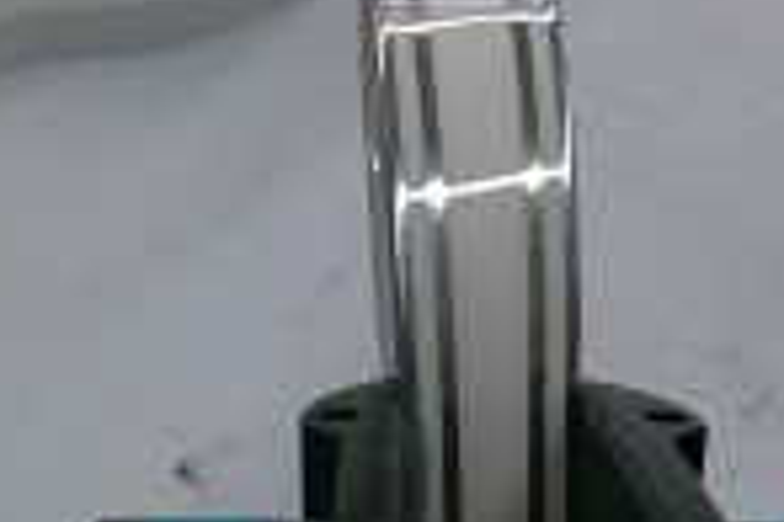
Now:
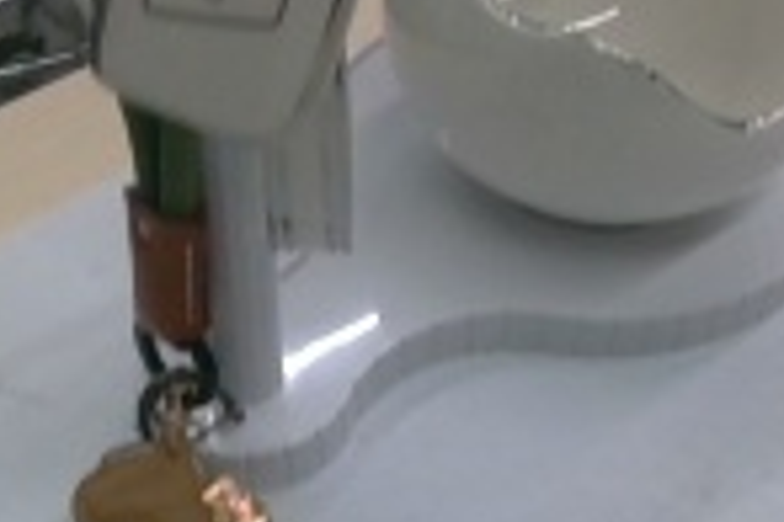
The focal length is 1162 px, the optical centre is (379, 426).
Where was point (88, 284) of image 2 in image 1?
out of view
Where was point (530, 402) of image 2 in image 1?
[68, 115]
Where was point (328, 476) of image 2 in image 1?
out of view
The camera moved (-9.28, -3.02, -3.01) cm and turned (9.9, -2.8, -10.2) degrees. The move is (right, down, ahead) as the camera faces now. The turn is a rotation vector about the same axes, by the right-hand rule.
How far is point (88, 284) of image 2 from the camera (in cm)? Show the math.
In image 1: out of view, so can't triangulate
Depth ≈ 34.7 cm
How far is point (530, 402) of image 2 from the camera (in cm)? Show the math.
In image 1: (68, 115)
Lens distortion: small
Corrected for the turn = (68, 115) rotated by (-9.9, 2.8, 10.2) degrees = (177, 281)
Parallax in x = 177 - 530 = -353 px
Pixels from centre = 177 - 379 = -202 px
Depth = (focal length * move right - pixels from centre * move ahead) / parallax = (1162 * (-9.28) - (-202) * (-3.01)) / (-353) = (-10783.36 - 608.02) / (-353) = -11391.38 / (-353) = 32.3 cm
